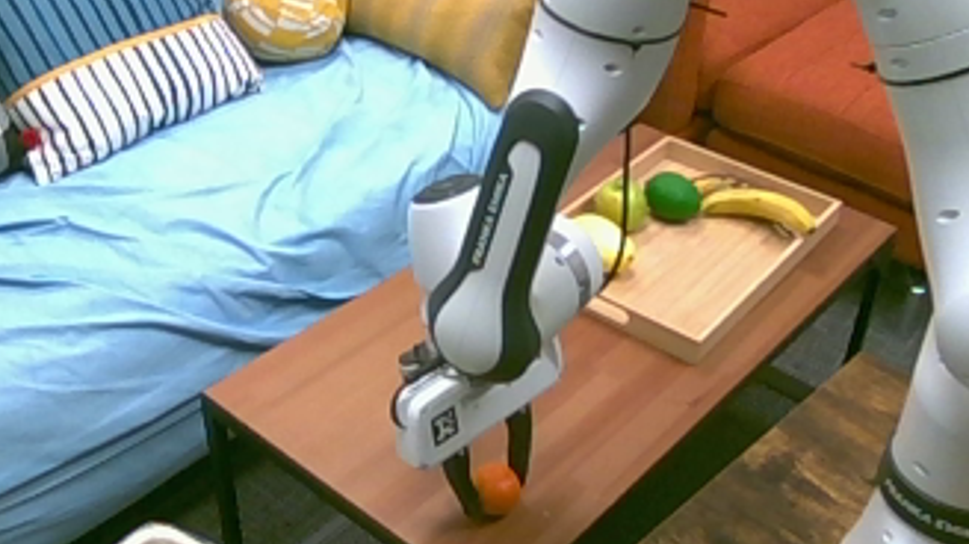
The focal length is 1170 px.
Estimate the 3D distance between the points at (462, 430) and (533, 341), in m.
0.209
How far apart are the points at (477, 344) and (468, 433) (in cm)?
20.2
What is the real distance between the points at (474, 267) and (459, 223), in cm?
10.3
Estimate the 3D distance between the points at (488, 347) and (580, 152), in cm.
17.7
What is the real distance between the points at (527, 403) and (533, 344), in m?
0.255
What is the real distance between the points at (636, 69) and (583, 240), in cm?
19.7
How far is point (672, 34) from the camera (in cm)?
87.3
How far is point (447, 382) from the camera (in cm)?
109.2
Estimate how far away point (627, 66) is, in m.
0.866
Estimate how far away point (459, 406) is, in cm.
110.9
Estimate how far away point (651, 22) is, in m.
0.849
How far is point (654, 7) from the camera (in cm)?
84.3
